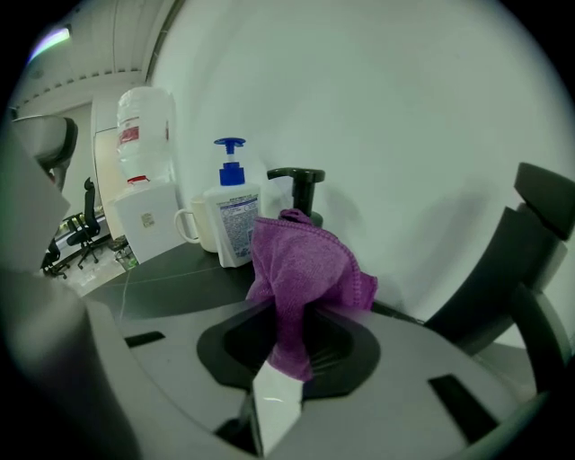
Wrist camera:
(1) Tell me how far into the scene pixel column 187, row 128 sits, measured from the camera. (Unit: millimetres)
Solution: around 302 mm
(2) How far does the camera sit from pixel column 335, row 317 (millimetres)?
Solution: around 65 mm
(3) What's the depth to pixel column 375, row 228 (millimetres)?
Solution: around 124 mm
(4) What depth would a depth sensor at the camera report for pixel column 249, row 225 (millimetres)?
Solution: around 179 mm
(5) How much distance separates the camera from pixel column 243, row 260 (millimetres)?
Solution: around 191 mm
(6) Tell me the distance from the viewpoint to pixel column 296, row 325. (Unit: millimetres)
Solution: around 84 mm
